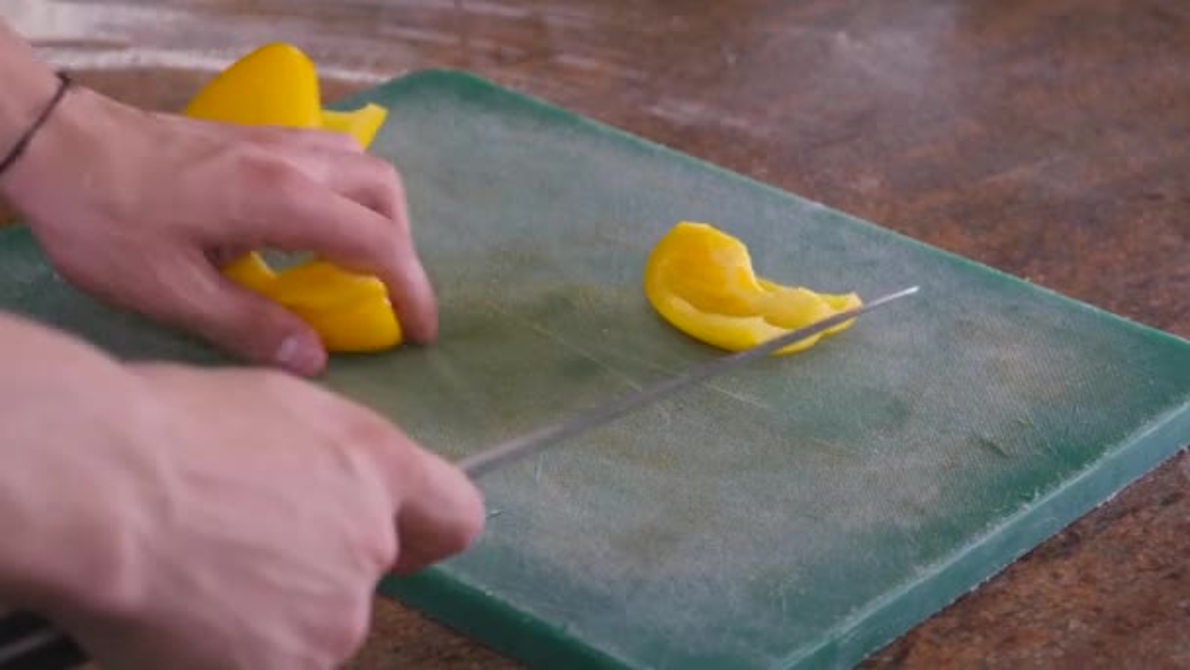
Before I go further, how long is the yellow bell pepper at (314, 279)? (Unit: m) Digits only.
0.103

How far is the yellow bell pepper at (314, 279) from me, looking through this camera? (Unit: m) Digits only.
0.935

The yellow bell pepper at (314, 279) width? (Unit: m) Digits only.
0.071

